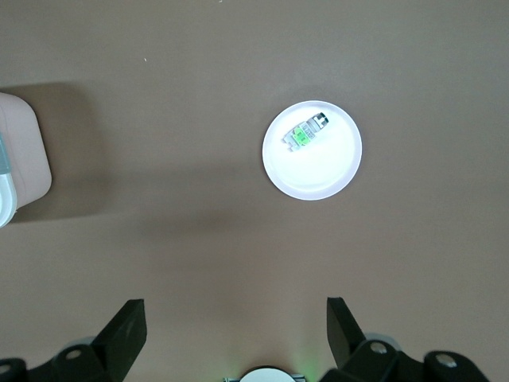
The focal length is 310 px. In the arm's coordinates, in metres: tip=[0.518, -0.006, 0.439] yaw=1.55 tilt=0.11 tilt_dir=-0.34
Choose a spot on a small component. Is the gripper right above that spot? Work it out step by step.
Small component: pixel (299, 137)
Going straight down, the gripper lands at: (256, 173)
Gap right in the image ≈ 0.079 m
Gap up in the image ≈ 0.070 m
Image right, in the arm's axes = (cos(yaw), sin(yaw)) = (cos(1.55), sin(1.55)) = (0.021, 1.000)
Image up, in the arm's axes = (-sin(yaw), cos(yaw)) = (-1.000, 0.021)
Move = gap right * image right + gap up * image up = 0.079 * (0.021, 1.000) + 0.070 * (-1.000, 0.021) = (-0.068, 0.080) m
New position = tip + move = (0.518, -0.006) + (-0.068, 0.080) = (0.450, 0.074) m
Distance to move = sqrt((-0.068)^2 + 0.080^2) = 0.105 m
Lined up (within 0.02 m)? 0.105 >= 0.02, so no
